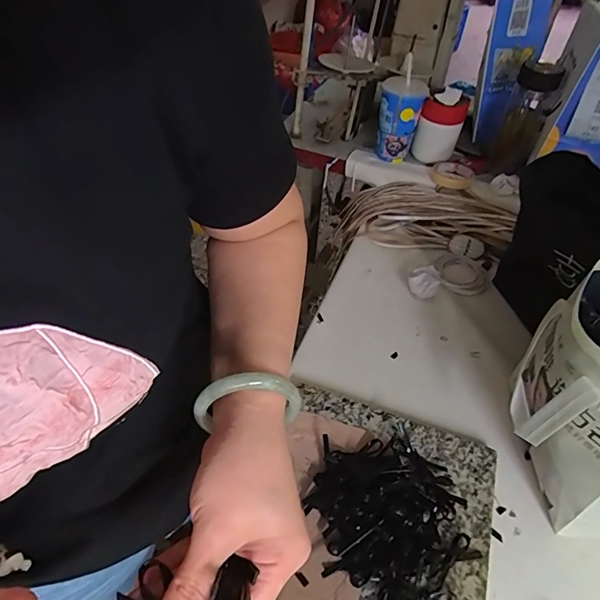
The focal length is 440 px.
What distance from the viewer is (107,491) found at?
0.286 meters

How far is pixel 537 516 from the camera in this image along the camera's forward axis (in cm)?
53.1

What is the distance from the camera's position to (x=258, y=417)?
259 millimetres

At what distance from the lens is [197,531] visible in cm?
22.5

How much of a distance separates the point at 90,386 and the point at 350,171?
0.903 meters

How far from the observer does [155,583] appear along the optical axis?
236 mm

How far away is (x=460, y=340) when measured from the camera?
2.342 ft

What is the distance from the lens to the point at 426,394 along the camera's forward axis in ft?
2.153

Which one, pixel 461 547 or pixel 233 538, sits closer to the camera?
pixel 233 538

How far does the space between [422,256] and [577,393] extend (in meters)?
0.491

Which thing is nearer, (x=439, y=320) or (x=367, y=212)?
(x=439, y=320)

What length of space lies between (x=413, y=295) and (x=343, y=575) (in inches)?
18.10

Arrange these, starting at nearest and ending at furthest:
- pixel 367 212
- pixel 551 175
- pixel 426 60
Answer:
pixel 551 175, pixel 367 212, pixel 426 60

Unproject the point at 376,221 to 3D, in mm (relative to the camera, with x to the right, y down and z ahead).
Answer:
(160, -164, 914)

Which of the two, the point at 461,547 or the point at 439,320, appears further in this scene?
the point at 439,320

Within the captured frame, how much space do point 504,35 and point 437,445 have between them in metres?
0.907

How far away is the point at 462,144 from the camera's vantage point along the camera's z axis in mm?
1043

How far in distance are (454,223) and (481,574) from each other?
1.969 ft

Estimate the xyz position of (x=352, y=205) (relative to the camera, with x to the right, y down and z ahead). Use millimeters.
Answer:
(128, -228, 1058)

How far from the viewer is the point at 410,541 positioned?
46.6cm

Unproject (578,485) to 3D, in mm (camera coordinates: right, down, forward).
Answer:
(289, 193, 453)

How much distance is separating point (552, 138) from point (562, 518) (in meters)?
0.678

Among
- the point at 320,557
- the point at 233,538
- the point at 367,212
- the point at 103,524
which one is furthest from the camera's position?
the point at 367,212
